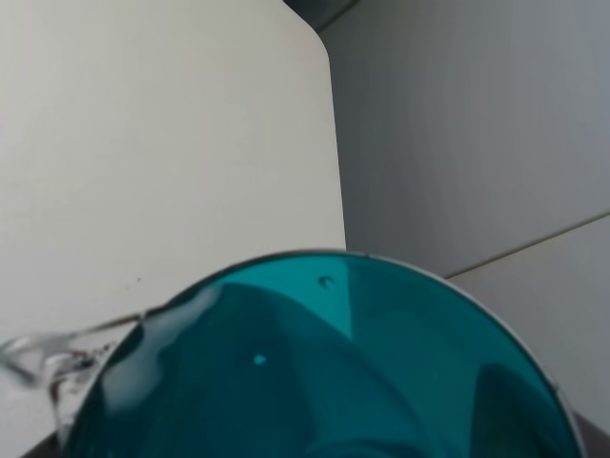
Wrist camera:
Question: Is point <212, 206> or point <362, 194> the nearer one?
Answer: point <212, 206>

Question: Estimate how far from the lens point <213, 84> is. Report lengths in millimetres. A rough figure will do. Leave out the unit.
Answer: 389

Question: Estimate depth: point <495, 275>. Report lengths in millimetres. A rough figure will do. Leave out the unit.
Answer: 467

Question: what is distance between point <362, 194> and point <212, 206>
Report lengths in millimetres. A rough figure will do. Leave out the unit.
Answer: 273

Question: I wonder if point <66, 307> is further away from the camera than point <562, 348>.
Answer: No

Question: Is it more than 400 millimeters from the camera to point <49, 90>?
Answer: No

